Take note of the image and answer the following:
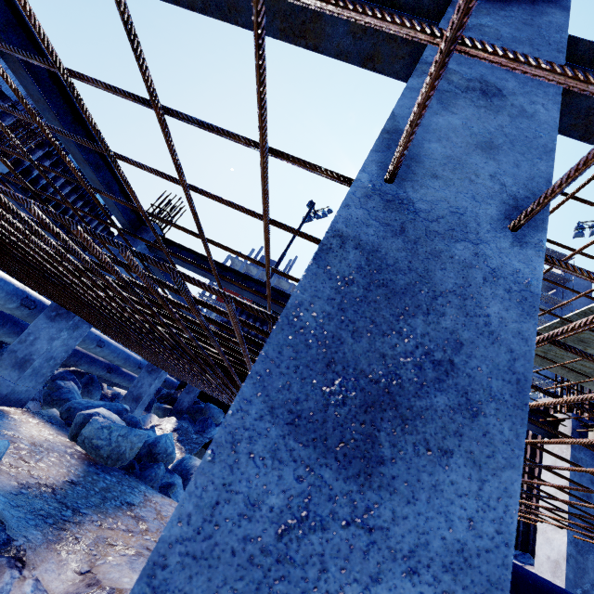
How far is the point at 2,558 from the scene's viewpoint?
83.7 inches

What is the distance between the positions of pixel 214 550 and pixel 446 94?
63.9 inches

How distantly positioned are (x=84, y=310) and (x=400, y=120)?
14.9ft

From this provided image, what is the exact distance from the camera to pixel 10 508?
2639mm

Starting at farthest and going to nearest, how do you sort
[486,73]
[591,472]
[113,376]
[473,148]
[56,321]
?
[113,376] → [56,321] → [591,472] → [486,73] → [473,148]

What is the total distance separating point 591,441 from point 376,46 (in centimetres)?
283

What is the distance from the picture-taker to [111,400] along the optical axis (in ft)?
46.8

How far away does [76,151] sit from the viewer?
4711 mm

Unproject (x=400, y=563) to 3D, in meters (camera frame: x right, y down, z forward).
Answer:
(0.19, 0.48, 0.54)

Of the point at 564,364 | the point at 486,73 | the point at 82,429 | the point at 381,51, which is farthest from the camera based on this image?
the point at 82,429

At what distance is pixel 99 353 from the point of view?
10.1m

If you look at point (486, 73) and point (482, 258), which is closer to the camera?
point (482, 258)

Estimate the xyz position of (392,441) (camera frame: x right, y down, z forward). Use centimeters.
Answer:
(20, 30, 63)

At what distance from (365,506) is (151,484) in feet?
21.2

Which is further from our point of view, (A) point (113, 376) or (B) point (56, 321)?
(A) point (113, 376)

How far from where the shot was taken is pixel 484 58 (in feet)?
2.12

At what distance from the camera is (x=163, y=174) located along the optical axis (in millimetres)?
1560

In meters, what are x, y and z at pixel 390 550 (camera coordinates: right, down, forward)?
(0.17, 0.47, 0.55)

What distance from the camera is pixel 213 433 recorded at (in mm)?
13219

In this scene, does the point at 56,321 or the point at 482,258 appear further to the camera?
the point at 56,321

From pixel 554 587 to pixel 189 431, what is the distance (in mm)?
13051

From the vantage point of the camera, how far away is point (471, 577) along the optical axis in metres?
0.54

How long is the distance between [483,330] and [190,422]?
15829 mm
